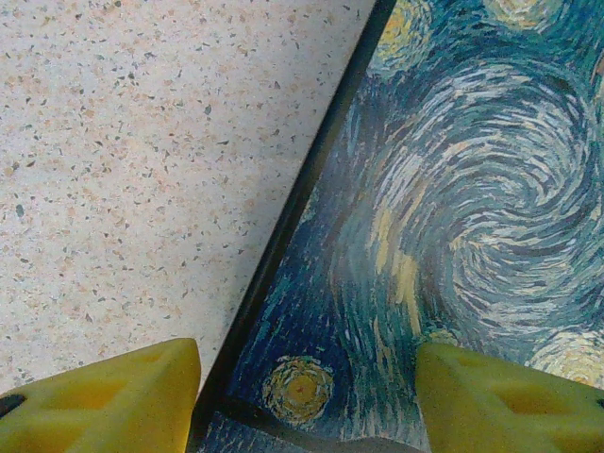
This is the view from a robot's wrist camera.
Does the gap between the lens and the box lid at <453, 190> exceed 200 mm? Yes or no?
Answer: no
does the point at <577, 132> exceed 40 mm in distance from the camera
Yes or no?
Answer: yes
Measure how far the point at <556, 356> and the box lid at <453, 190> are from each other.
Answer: 51 mm
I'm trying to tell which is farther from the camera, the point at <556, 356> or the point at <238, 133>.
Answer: the point at <238, 133>
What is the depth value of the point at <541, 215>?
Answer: 92 mm
